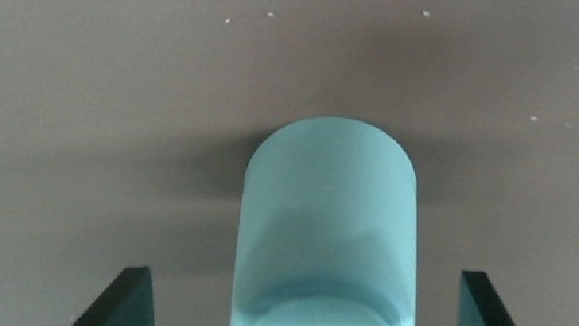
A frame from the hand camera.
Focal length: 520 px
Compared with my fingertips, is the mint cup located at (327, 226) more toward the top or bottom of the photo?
top
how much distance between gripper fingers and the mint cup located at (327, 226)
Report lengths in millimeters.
18 millimeters
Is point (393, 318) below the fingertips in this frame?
yes
